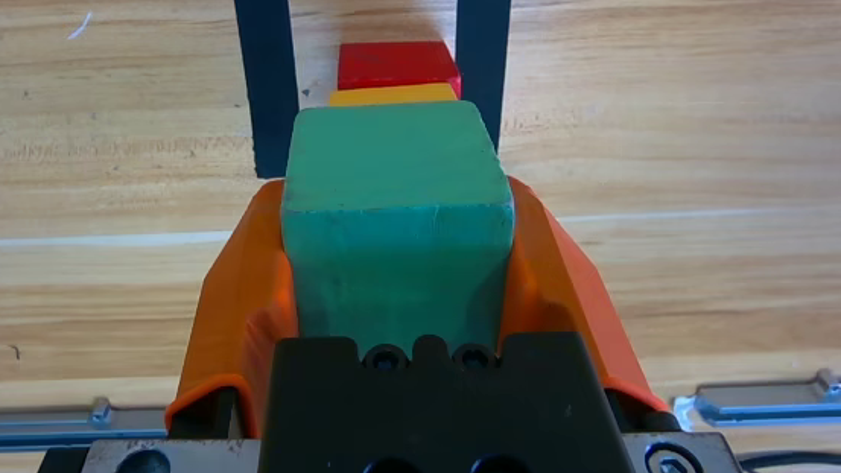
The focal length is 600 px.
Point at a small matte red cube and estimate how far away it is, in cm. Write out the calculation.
Location: (370, 63)
Opposite edges: (340, 62), (457, 69)
Apparent span = sqrt((457 - 340)^2 + (69 - 62)^2) = 117 px
Physical span: about 4.1 cm
Distance = focal length * physical span / apparent span = 600 * 4.1 / 117 = 21.0 cm
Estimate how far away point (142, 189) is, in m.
0.258
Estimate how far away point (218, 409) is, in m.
0.083
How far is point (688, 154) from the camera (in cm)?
25.2
